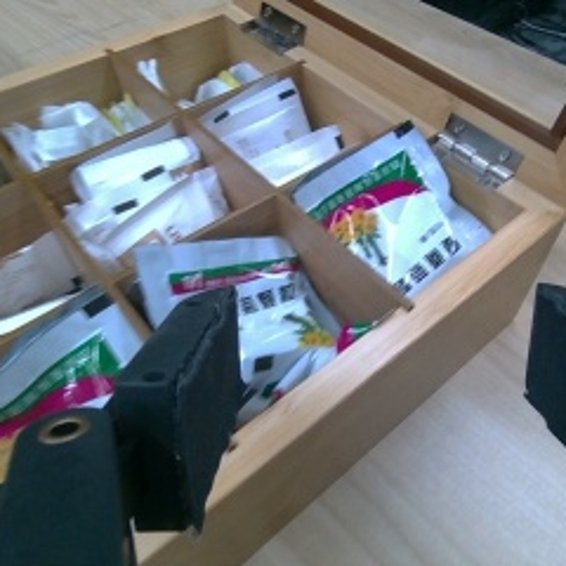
Question: What size is the hinge at (468, 147) along its longest edge?
[1] 4 centimeters
[2] 6 centimeters
[3] 9 centimeters
[4] 2 centimeters
Answer: [1] 4 centimeters

Question: Would the hinge at (468, 147) make it through a 3 centimeters-wide passage?
[1] No
[2] Yes
Answer: [2] Yes

Question: Say which is more distant from the camera: the packet at (55, 373) or the hinge at (468, 147).
[1] the packet
[2] the hinge
Answer: [2] the hinge

